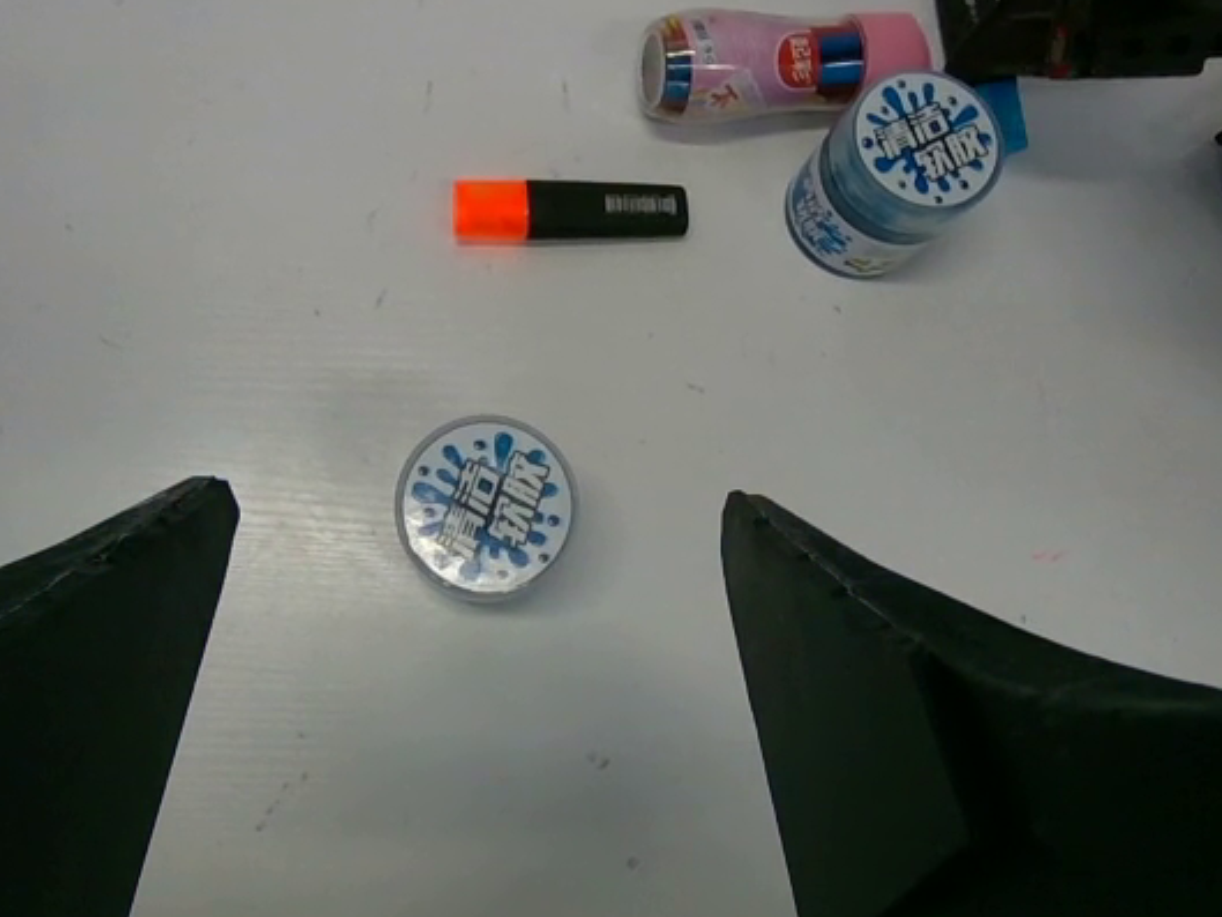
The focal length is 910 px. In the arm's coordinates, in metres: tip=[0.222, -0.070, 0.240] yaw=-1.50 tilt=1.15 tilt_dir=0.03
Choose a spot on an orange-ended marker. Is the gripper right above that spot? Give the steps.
Orange-ended marker: pixel (495, 211)
Going straight down, the gripper lands at: (446, 579)
Error right in the image ≈ 0.017 m
Error up in the image ≈ 0.160 m
Image right, in the arm's axes = (cos(yaw), sin(yaw)) = (cos(-1.50), sin(-1.50)) = (0.071, -0.997)
Image up, in the arm's axes = (-sin(yaw), cos(yaw)) = (0.997, 0.071)
Move = error right × image right + error up × image up = 0.017 × (0.071, -0.997) + 0.160 × (0.997, 0.071) = (0.161, -0.006) m
Target = tip + move = (0.222, -0.070) + (0.161, -0.006) = (0.383, -0.076) m
Length of the move = √(0.161² + (-0.006)²) = 0.161 m
Lined up (within 0.02 m)? 0.161 ≥ 0.02, so no
